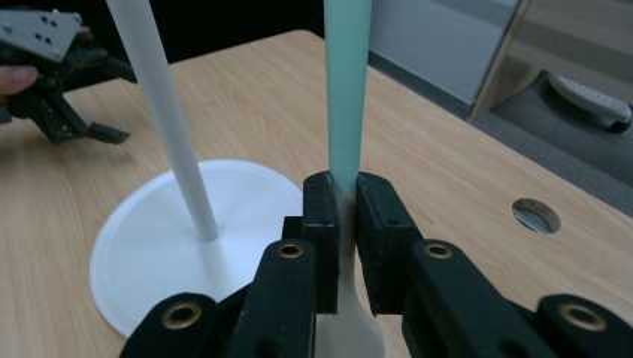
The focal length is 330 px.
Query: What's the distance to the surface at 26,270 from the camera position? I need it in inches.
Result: 11.4 inches.
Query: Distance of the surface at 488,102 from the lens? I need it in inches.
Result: 58.1 inches.
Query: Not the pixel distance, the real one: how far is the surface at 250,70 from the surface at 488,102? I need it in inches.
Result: 51.6 inches.
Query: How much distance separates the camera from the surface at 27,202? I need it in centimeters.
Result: 34.1 centimeters.
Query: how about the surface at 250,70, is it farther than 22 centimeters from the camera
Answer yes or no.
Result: Yes.
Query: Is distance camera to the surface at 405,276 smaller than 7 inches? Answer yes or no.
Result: Yes.
